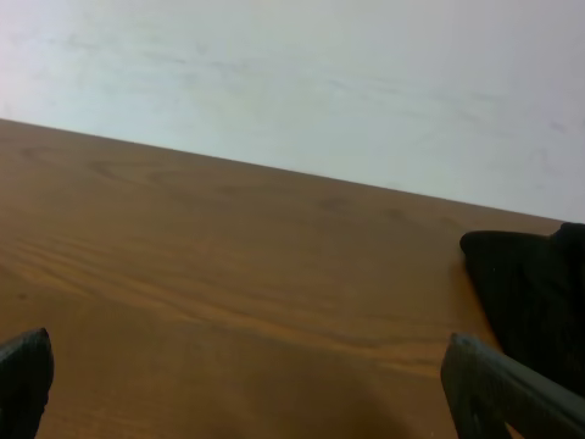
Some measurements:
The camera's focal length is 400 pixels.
Query: side-to-side offset of the black garment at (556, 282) from fingertips
Answer in m.
Result: Right by 0.249 m.
Query: Guess how far the black garment is from the lens. Answer in m.
Result: 0.317 m.
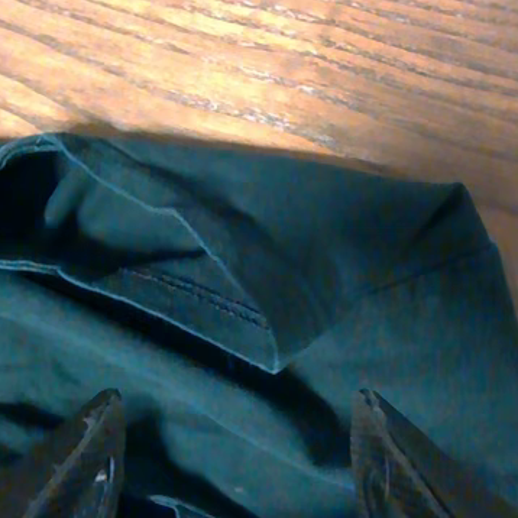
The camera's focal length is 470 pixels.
Query: side-to-side offset of the garment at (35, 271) from fingertips
Answer in m.
Result: Left by 0.067 m.
Query: Guess how far the garment is from the lens. Answer in m.
Result: 0.154 m.
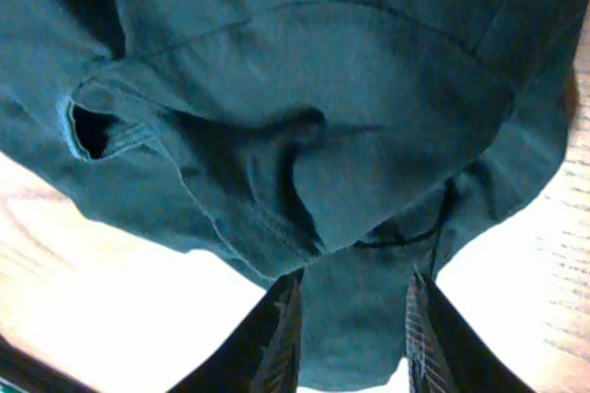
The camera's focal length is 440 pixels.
Query: side-to-side offset of the garment at (269, 73) from fingertips
Answer in m.
Result: Left by 0.028 m.
Query: Guess how far the garment at (269, 73) is from the lens. Answer in m.
Result: 0.144 m.
